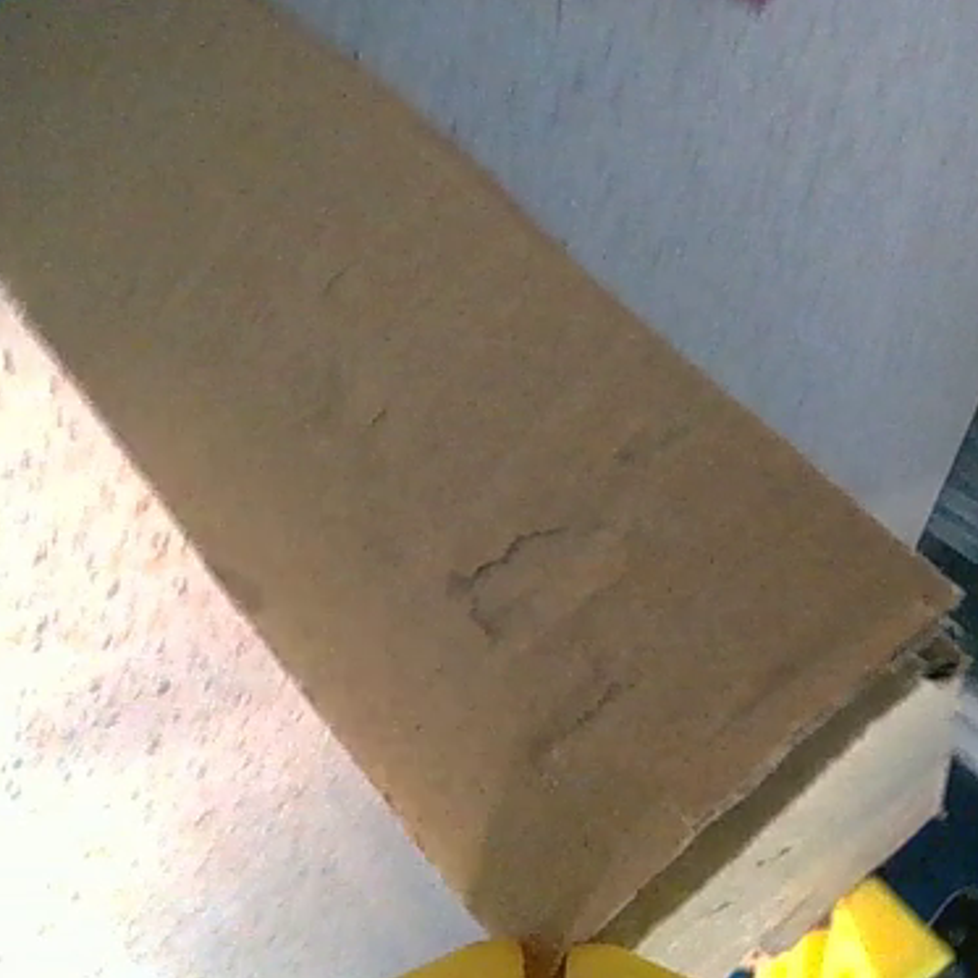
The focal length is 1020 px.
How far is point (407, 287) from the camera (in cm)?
11.0
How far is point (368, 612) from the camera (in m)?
0.105
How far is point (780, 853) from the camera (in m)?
0.107
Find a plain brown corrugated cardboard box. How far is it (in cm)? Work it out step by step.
Pixel: (567, 599)
Endpoints: (263, 636), (584, 273)
Size in the image = sqrt((584 - 263)^2 + (636 - 273)^2) = 485 px
True size ≈ 5.1 cm
Distance = focal length * true size / size in the image = 1020 * 5.1 / 485 = 10.7 cm
